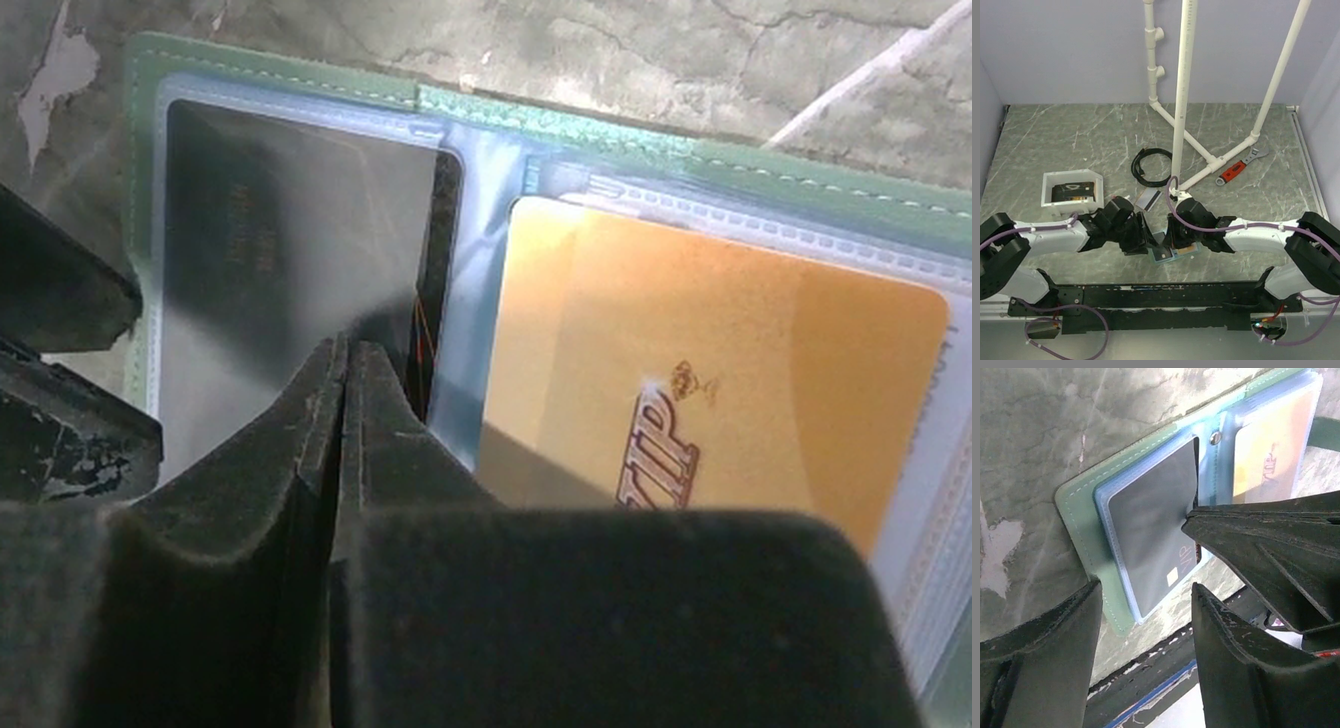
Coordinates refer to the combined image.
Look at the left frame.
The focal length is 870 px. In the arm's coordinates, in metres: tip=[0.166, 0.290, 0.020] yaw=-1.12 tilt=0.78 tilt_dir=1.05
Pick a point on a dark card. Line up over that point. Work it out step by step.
Dark card: pixel (288, 255)
Where the gripper would land: (377, 343)
Gap right in the picture ≈ -0.016 m
Gap up in the picture ≈ 0.015 m
Picture right, in the arm's axes = (cos(yaw), sin(yaw)) = (cos(-1.12), sin(-1.12)) = (0.436, -0.900)
Picture up, in the arm's axes = (-sin(yaw), cos(yaw)) = (0.900, 0.436)
Move = gap right * picture right + gap up * picture up = -0.016 * (0.436, -0.900) + 0.015 * (0.900, 0.436) = (0.007, 0.021) m
New position = tip + move = (0.166, 0.290) + (0.007, 0.021) = (0.173, 0.311) m
Length of the move = sqrt(0.007^2 + 0.021^2) = 0.022 m
Lined up before the move (within 0.02 m)? 0.022 >= 0.02, so no
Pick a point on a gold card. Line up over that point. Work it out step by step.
Gold card: pixel (721, 354)
Where the gripper would land: (377, 343)
Gap right in the picture ≈ 0.061 m
Gap up in the picture ≈ 0.013 m
Picture right, in the arm's axes = (cos(yaw), sin(yaw)) = (cos(-1.12), sin(-1.12)) = (0.436, -0.900)
Picture up, in the arm's axes = (-sin(yaw), cos(yaw)) = (0.900, 0.436)
Move = gap right * picture right + gap up * picture up = 0.061 * (0.436, -0.900) + 0.013 * (0.900, 0.436) = (0.038, -0.049) m
New position = tip + move = (0.166, 0.290) + (0.038, -0.049) = (0.204, 0.241) m
Length of the move = sqrt(0.038^2 + (-0.049)^2) = 0.062 m
Lined up before the move (within 0.02 m)? 0.062 >= 0.02, so no
